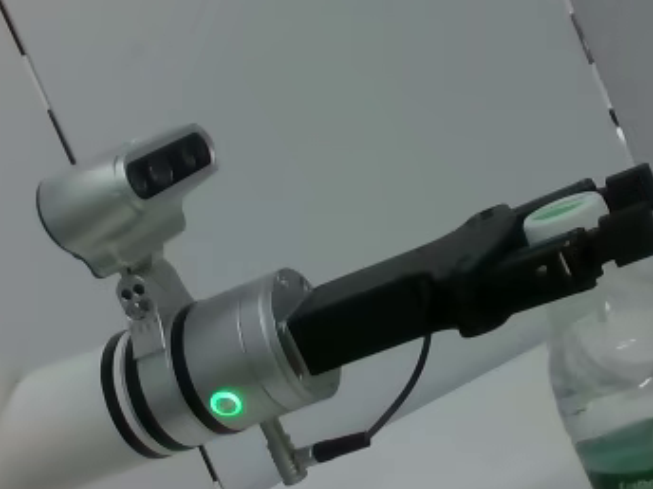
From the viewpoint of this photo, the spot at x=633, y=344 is 41.6 cm away.
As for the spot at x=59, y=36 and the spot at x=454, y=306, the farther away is the spot at x=59, y=36.
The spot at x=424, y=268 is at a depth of 46.0 cm.
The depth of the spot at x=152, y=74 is 80.1 cm.
